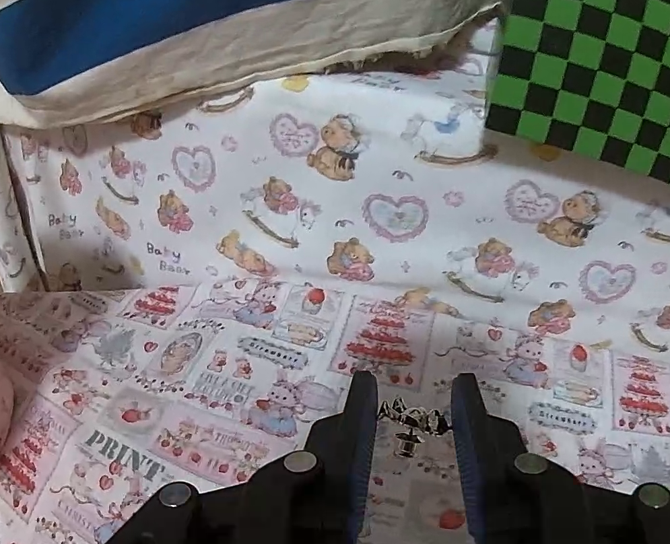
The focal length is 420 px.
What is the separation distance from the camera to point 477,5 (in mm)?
213

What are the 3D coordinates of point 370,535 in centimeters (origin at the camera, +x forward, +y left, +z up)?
(15.2, -1.1, -11.3)

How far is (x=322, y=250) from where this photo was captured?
25.7cm

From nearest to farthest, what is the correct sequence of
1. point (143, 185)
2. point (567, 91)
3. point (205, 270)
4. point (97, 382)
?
point (567, 91) < point (97, 382) < point (143, 185) < point (205, 270)

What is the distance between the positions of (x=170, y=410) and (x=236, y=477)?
0.058 m

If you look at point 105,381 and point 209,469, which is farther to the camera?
point 105,381

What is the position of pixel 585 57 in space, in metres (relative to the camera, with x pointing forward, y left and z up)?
(0.125, -0.095, 0.087)

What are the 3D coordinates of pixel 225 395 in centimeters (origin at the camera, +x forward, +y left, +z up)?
(21.6, 6.2, -6.7)

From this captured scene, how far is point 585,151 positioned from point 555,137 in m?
0.015

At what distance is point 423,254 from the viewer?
0.776 feet

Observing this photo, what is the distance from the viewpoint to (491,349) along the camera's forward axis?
0.235 metres

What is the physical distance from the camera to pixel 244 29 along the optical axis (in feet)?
0.587

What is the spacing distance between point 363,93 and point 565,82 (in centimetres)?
10.0

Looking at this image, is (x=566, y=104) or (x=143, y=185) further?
(x=143, y=185)

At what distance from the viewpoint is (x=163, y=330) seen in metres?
0.267

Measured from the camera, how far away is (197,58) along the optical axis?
18.9 centimetres

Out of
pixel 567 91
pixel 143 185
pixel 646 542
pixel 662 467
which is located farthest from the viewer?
pixel 143 185

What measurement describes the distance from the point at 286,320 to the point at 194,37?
0.579 ft

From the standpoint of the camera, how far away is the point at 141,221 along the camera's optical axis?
0.293 m

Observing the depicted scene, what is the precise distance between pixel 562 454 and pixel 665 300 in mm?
119

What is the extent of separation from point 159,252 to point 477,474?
292mm

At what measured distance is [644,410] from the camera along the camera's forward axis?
0.195 m

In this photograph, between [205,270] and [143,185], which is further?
[205,270]
